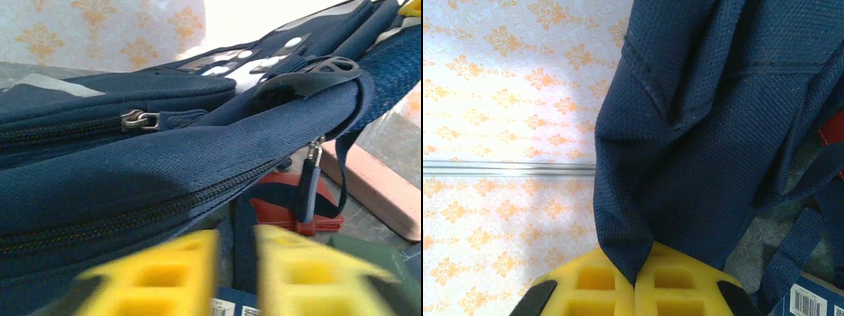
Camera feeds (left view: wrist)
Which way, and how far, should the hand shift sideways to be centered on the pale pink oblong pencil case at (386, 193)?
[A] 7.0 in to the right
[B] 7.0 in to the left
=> A
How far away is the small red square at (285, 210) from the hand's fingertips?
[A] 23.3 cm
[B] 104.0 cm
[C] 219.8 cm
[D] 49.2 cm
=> A
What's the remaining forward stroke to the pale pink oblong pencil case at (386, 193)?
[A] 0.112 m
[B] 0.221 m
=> B
